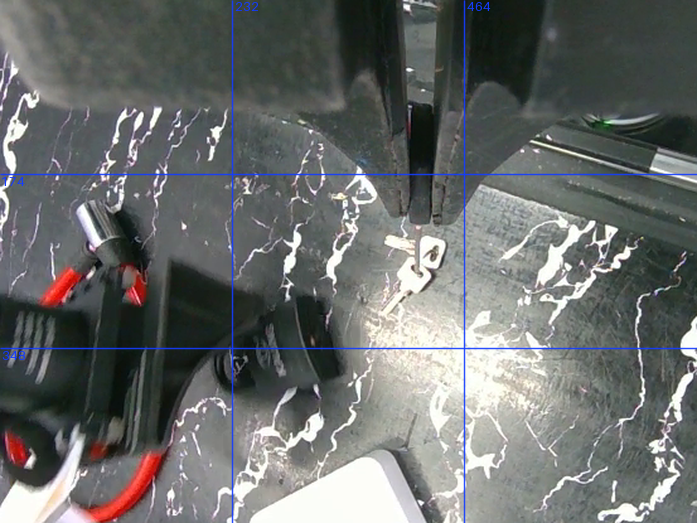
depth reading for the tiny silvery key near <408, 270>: 0.340 m
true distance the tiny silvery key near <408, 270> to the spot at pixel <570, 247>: 0.098 m
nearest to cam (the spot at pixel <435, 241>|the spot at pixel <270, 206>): the spot at pixel <435, 241>
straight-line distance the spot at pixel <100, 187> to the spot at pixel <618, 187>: 0.394 m
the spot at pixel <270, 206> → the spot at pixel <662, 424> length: 0.281 m
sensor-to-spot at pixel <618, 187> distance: 0.292 m
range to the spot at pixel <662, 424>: 0.269 m
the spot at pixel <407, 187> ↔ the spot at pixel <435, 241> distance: 0.220 m
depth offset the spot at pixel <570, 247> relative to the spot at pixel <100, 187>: -0.169 m
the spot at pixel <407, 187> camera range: 0.117 m
